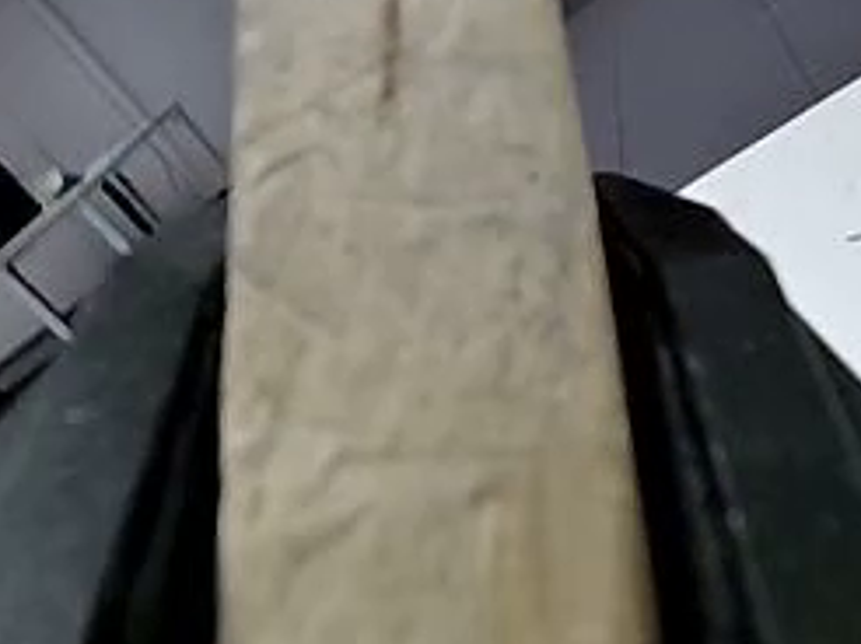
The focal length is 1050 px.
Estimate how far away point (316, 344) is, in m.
0.06
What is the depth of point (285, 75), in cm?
7.0
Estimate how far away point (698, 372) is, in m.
0.06
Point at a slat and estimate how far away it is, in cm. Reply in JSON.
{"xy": [435, 579], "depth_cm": 6.0}
